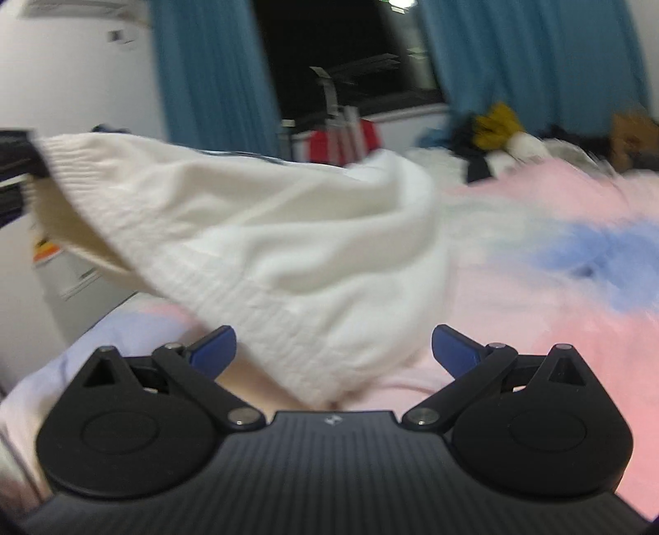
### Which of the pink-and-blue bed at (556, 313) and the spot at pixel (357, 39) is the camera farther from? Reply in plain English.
From the camera's viewpoint, the farther of the pink-and-blue bed at (556, 313) and the spot at pixel (357, 39) is the spot at pixel (357, 39).

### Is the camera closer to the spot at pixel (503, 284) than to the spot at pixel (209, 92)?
yep

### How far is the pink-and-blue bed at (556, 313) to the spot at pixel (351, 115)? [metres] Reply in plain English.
The segment joining the pink-and-blue bed at (556, 313) and the spot at pixel (351, 115) has a length of 1.37 metres.

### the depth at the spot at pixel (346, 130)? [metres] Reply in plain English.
Judging by eye, the spot at pixel (346, 130) is 1.48 metres from the camera.

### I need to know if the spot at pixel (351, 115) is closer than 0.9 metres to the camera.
nope

